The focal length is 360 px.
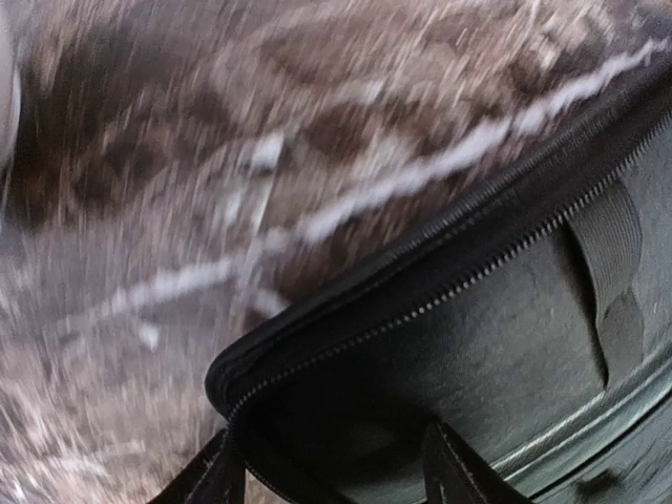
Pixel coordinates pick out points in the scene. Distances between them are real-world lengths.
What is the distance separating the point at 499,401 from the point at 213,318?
0.091 meters

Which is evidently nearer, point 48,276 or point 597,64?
point 597,64

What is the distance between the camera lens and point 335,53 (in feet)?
0.295

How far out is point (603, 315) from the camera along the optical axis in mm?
87

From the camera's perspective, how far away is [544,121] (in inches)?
3.48

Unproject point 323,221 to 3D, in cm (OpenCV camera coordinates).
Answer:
(-0.1, -0.9, 9.8)

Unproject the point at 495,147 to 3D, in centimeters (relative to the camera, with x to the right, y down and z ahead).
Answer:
(4.7, -3.0, 9.1)

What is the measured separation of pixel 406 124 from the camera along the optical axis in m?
0.092

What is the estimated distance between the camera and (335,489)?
4.10 inches

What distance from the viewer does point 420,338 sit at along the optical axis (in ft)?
0.293

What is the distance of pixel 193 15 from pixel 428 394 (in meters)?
0.133

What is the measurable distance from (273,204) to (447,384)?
0.070 metres

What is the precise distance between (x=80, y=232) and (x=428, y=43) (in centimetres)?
12.6

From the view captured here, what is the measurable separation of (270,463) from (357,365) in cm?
4.1

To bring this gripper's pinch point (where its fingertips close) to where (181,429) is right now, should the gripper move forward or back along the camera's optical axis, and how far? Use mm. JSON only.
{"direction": "forward", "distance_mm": 22}

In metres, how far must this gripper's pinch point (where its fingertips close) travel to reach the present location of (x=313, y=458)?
0.015

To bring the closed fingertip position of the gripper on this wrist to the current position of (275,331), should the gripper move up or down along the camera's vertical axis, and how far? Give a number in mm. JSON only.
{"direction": "up", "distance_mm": 32}

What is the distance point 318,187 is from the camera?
97 mm

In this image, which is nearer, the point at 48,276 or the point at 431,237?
the point at 431,237

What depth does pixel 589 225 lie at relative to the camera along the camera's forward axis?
0.078m

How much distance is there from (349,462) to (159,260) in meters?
0.087

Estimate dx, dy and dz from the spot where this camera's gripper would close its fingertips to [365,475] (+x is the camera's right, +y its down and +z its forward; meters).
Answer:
(0.010, 0.018, 0.010)

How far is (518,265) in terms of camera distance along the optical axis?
8.3cm

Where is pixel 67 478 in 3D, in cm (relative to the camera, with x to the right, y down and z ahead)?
(-13.7, 11.9, 12.9)
